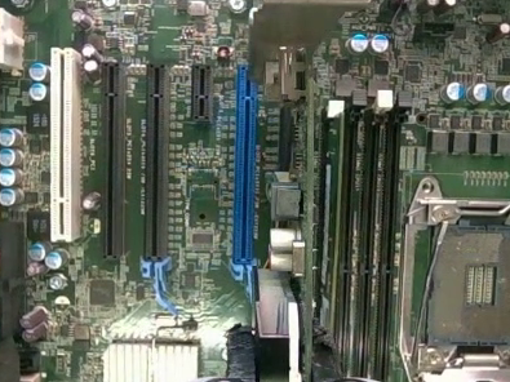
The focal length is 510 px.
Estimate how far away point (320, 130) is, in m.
0.239
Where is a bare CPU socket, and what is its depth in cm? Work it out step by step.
Location: (480, 287)
Edge pixels: (476, 345), (488, 226)
Size in the image = sqrt((488 - 476)^2 + (345 - 226)^2) = 120 px
Actual size ≈ 5.9 cm
Distance from the camera = focal length * actual size / size in the image = 510 * 5.9 / 120 = 25.1 cm
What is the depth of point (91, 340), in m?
0.244
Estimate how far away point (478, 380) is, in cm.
24.0
